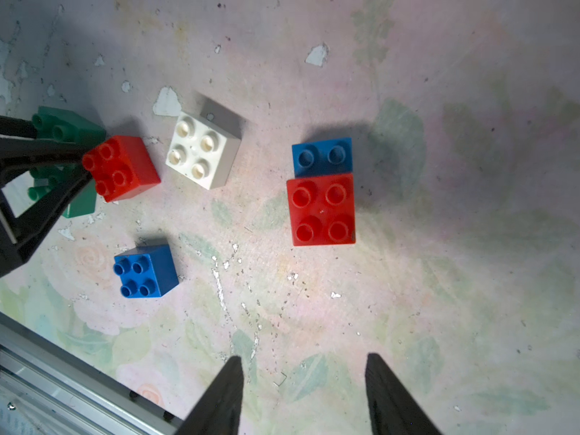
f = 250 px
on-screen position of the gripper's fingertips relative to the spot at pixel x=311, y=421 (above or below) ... above
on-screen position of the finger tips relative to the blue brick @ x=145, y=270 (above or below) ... below
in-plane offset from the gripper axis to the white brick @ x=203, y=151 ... left 5.5cm / up 5.9cm
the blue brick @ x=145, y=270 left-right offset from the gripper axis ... left 10.8cm
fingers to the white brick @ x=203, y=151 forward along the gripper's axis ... 8.1cm
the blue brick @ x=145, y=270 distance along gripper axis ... 7.7cm
